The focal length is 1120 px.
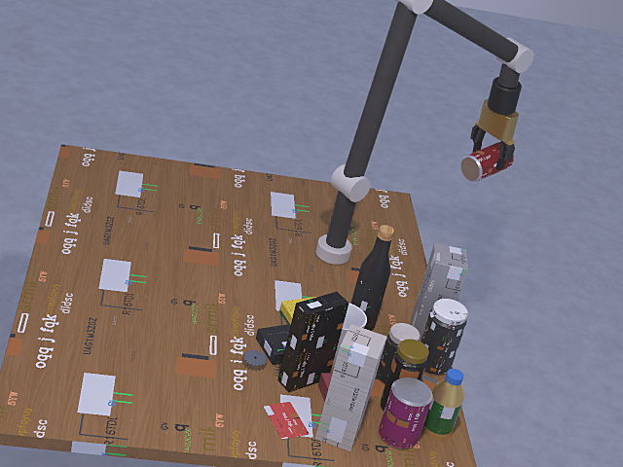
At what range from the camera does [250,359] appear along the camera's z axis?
209.2 cm

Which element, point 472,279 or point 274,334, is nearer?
point 274,334

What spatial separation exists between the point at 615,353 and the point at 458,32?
1.968 meters

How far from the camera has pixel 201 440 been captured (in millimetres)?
1909

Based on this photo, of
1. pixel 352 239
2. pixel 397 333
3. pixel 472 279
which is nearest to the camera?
pixel 397 333

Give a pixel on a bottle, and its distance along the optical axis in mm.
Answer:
(374, 277), 2179 mm

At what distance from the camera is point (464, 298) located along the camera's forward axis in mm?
4009

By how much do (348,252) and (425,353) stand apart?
0.485 meters

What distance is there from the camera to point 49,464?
296.9 centimetres

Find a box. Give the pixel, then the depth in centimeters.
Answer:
[274,341], 212.8 centimeters

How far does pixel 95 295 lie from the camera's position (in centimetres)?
218.2

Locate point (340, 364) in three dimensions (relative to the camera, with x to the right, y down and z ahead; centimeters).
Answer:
(4.8, 21.9, 187.0)

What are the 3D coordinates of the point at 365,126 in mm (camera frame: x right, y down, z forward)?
(110, -217, 2275)

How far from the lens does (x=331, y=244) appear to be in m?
2.423

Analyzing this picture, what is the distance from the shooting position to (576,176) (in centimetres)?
498.6

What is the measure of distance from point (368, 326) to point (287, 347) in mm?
271

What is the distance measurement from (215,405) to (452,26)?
2.952 ft

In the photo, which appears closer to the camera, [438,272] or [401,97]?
[438,272]

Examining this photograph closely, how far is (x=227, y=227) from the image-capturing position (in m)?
2.474
